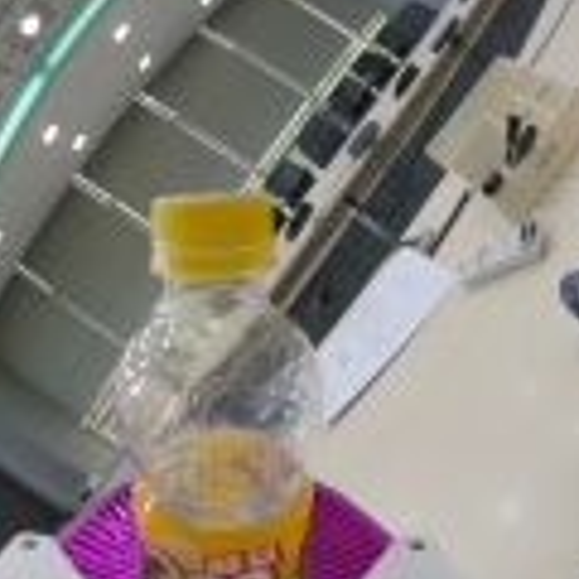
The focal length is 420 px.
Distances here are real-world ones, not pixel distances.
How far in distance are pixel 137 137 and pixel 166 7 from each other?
6.008ft

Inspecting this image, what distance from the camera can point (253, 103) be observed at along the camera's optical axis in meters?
5.286

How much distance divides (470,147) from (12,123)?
365.0 centimetres

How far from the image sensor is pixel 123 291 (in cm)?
505.5

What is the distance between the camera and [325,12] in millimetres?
5378

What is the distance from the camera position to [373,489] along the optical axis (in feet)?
1.417

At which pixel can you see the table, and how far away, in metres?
[509, 431], 0.324 metres

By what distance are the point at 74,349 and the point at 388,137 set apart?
4730mm

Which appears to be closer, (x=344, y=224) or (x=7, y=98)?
(x=344, y=224)

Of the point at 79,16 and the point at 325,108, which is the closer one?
the point at 79,16

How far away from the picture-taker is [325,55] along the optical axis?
5454mm

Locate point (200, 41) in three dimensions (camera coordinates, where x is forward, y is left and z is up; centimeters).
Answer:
(503.9, 110.1, 348.4)

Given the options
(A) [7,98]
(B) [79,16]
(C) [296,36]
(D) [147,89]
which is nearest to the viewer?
(A) [7,98]

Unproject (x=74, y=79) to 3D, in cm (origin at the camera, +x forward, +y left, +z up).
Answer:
(318.4, 189.2, 199.9)

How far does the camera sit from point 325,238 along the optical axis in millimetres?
1836

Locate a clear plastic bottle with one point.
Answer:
(214,431)

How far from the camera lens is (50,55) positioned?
108.07 inches

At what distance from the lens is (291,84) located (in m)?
5.375

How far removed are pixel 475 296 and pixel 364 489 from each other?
270 mm
